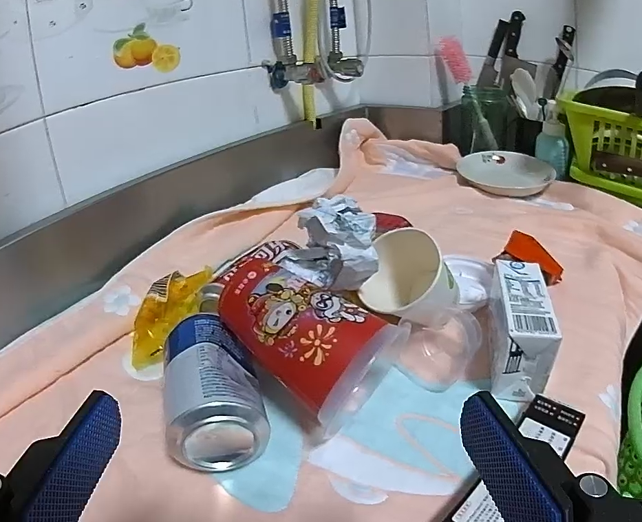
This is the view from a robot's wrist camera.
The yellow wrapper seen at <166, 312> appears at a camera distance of 14.0 in.
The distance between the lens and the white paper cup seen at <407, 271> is 13.1 in.
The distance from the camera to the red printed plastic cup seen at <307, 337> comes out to 9.8 in.
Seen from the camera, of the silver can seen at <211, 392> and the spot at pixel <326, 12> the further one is the spot at pixel <326, 12>.
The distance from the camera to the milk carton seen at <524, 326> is 10.5 in.
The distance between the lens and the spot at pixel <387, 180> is 28.6 in.
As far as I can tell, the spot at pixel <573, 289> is 16.1 in from the camera.
